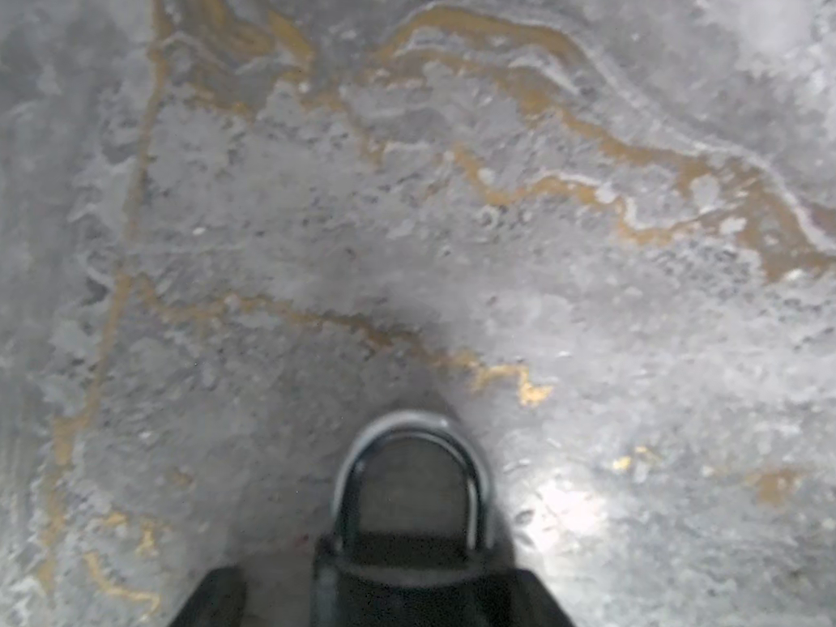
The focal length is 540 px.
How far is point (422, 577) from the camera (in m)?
0.087
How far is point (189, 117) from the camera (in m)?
0.089
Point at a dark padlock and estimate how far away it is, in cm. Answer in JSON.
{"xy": [405, 594], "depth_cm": 8.5}
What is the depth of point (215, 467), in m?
0.095
